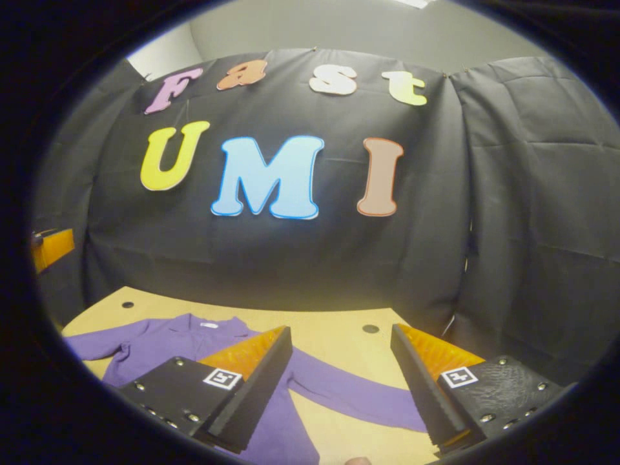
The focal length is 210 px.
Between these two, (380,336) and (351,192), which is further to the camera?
(351,192)

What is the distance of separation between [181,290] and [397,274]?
0.794 meters

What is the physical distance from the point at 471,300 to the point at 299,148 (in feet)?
2.777

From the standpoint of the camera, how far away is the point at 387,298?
687 mm

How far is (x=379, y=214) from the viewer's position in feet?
2.080

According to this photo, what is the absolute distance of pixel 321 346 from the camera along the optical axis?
453 millimetres

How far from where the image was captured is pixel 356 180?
0.622 meters

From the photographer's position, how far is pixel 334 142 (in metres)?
0.608

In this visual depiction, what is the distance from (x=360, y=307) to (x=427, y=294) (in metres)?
0.254

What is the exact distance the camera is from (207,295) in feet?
2.077

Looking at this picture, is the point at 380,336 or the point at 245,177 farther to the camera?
the point at 245,177

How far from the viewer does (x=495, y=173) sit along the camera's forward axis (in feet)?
1.615

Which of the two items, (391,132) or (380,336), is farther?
(391,132)

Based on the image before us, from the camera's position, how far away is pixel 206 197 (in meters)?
0.607

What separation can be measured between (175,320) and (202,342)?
0.448ft

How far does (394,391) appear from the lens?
0.267 m

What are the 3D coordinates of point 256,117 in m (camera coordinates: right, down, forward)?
(-0.198, -0.439, 0.595)

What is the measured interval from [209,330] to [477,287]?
0.880 m

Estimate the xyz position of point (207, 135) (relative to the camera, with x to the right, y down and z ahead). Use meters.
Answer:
(-0.374, -0.378, 0.593)

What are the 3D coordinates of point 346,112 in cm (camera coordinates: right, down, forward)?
(10.7, -47.3, 60.2)

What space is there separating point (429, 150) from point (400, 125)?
0.153 metres
